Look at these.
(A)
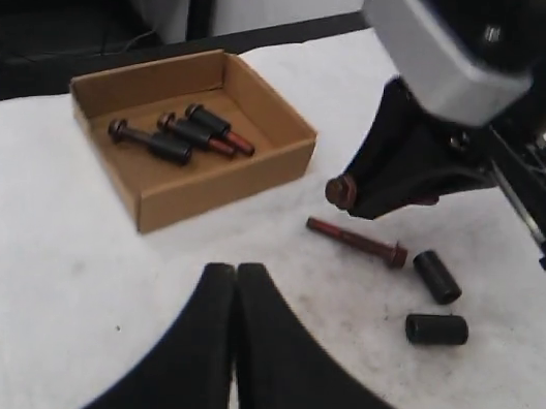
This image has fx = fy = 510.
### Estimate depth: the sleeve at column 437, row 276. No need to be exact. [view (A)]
35 centimeters.

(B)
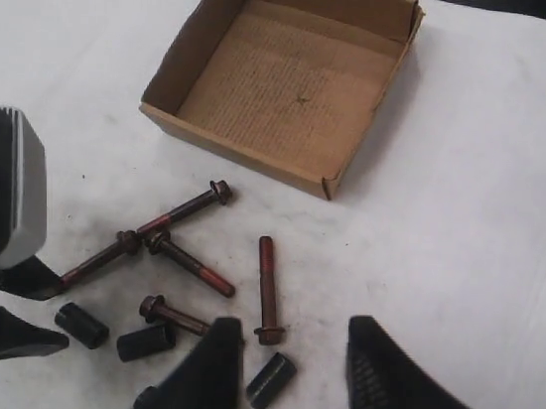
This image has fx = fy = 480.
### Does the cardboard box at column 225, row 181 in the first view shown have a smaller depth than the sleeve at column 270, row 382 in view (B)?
No.

